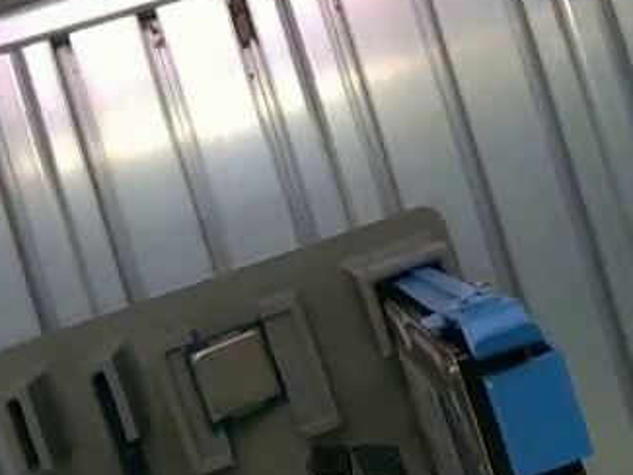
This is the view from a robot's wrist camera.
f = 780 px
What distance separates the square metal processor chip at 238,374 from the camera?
Depth: 328 millimeters.

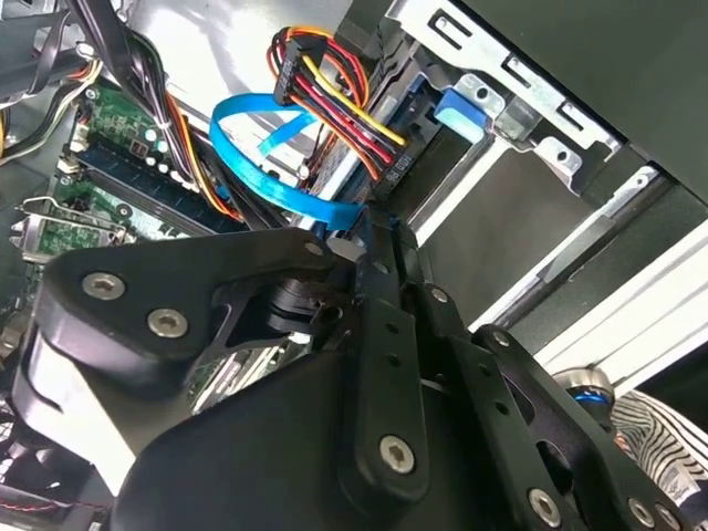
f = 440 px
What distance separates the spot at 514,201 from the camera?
Depth: 232 millimeters.

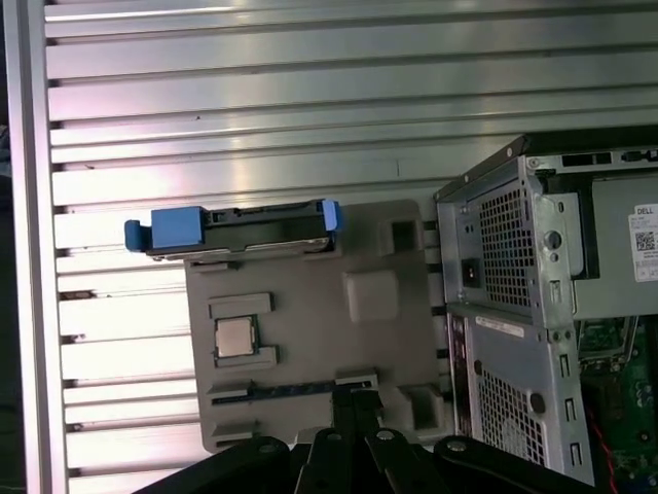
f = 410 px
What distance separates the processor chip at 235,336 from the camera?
Depth: 357 millimeters.

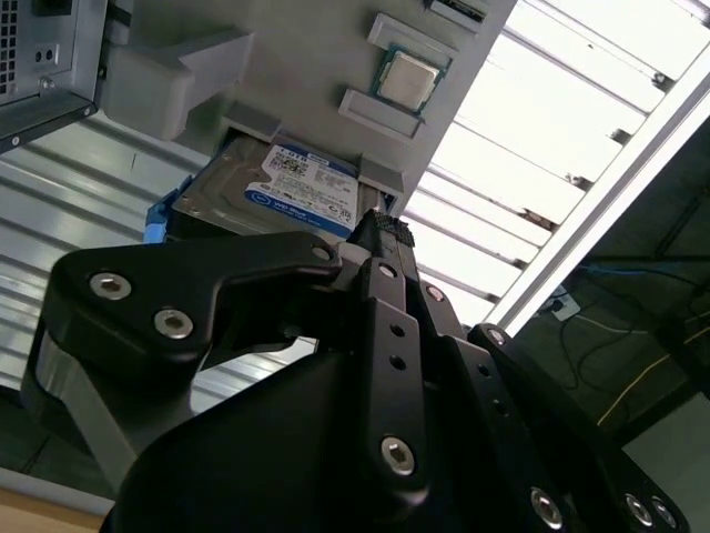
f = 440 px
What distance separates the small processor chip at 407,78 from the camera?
Depth: 281 millimeters.

